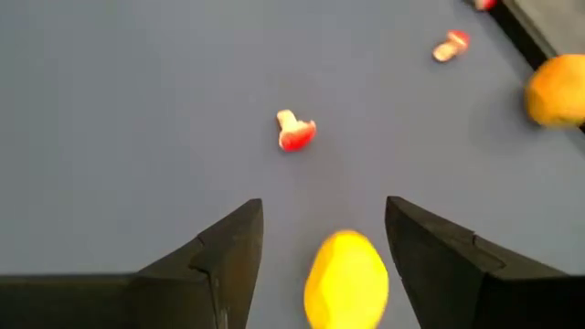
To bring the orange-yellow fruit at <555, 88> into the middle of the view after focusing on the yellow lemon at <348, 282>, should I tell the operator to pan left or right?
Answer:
right
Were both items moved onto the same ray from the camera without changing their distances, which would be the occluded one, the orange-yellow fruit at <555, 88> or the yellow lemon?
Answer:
the orange-yellow fruit
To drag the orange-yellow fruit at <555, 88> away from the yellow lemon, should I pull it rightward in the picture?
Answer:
yes
